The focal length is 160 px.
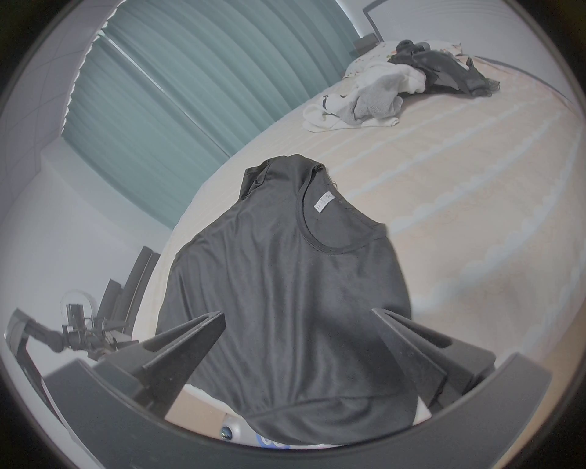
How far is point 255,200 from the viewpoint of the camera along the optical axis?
360 millimetres

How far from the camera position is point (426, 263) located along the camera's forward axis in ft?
0.36

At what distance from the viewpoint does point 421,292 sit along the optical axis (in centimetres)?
10.1

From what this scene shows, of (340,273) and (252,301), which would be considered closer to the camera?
(340,273)

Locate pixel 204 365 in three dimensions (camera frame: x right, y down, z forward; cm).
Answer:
(-13.6, 20.1, 17.9)

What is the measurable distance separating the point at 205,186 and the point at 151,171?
1.18 m

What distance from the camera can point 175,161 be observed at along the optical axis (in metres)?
1.46

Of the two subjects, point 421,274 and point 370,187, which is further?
point 370,187

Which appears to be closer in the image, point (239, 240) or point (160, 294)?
point (239, 240)

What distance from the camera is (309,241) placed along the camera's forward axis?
201 millimetres

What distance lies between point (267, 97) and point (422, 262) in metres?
1.66

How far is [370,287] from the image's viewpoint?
5.01 inches

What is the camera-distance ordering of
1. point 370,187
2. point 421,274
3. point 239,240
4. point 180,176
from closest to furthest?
point 421,274 → point 370,187 → point 239,240 → point 180,176

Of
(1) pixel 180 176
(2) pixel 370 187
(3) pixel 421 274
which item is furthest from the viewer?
(1) pixel 180 176

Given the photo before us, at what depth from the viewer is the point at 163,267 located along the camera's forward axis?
2.079ft

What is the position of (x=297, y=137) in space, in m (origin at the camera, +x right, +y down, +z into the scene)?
(0.016, -0.321, 0.475)

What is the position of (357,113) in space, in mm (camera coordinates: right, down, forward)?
(137, -255, 266)

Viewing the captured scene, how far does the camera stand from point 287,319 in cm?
15.6

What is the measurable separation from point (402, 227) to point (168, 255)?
0.92 m

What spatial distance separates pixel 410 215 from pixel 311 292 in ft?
0.43

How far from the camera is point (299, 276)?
0.585 ft

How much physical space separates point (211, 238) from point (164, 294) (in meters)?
0.32

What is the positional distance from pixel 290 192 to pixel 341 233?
0.477 feet
